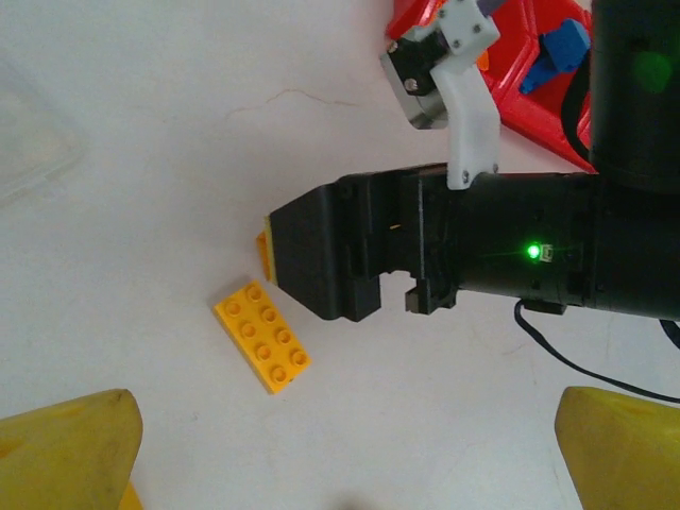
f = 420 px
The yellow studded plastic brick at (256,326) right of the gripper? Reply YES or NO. NO
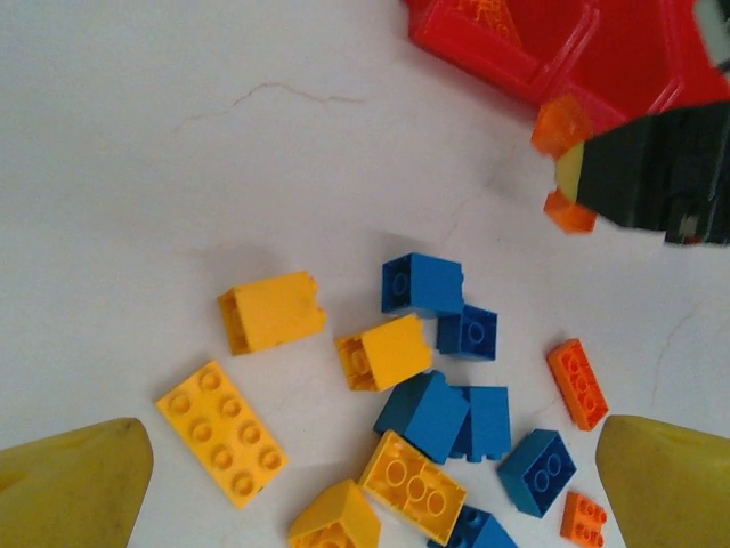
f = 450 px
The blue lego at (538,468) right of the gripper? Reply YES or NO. YES
